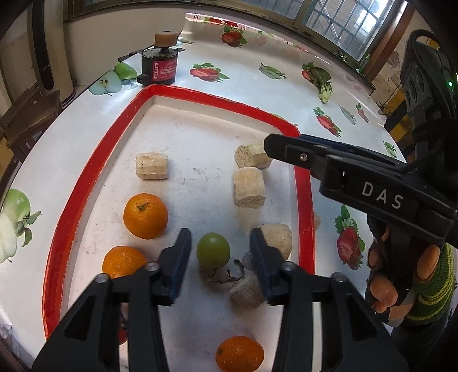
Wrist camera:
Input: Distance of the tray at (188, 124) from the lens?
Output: 20.1 centimetres
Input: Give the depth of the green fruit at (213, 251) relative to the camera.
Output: 12.0 centimetres
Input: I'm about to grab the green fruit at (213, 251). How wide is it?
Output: 2.4 centimetres
